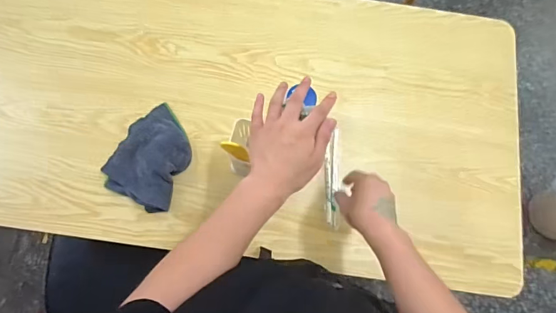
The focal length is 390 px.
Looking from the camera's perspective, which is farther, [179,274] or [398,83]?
[398,83]

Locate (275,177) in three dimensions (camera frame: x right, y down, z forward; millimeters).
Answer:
(-4, 27, 507)

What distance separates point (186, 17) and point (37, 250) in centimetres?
106.1

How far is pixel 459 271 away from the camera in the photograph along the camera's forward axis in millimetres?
753

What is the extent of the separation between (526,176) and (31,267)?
6.128 ft

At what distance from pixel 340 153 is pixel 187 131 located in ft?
1.00

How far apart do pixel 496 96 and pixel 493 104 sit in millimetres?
21

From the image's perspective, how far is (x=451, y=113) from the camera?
2.630 feet

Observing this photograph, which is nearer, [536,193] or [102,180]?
[102,180]

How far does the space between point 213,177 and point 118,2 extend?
43.8cm

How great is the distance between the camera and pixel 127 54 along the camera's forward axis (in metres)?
0.80

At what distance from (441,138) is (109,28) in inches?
28.62

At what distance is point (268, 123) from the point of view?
545 mm

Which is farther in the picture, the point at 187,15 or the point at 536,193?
the point at 536,193

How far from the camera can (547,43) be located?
1595 millimetres

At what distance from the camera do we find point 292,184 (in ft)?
1.67

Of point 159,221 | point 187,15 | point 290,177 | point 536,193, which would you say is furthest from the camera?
point 536,193

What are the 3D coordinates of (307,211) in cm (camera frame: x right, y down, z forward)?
(5.4, 10.5, 74.8)

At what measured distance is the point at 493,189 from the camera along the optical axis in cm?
77.1

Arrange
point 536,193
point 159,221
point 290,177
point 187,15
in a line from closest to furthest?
point 290,177 → point 159,221 → point 187,15 → point 536,193

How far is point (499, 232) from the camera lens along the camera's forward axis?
0.76 m

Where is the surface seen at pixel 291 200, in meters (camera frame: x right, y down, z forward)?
(0.025, 0.085, 0.758)

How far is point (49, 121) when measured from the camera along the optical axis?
759 millimetres
